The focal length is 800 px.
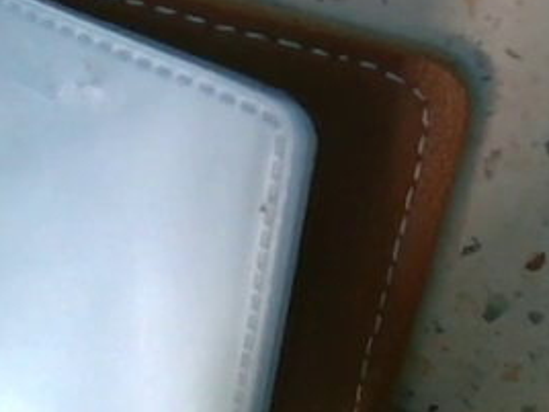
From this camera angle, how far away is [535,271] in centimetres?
7.8

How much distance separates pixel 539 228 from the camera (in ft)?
0.25

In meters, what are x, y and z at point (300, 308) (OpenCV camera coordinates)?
(0.003, 0.011, 0.085)

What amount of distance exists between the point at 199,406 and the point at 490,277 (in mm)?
31

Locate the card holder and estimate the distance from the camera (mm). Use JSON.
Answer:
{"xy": [359, 228], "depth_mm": 79}

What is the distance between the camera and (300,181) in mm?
66

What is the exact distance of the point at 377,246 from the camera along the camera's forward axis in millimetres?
79

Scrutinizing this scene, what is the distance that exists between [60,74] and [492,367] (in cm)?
5.2

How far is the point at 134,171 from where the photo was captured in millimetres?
74

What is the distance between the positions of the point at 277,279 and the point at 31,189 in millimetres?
28

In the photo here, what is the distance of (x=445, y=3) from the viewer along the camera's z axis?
7.0 centimetres

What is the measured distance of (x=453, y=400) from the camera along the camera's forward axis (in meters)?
0.09

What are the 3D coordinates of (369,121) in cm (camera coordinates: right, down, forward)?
(0.9, -0.8, 7.4)

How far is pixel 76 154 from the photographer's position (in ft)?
0.26
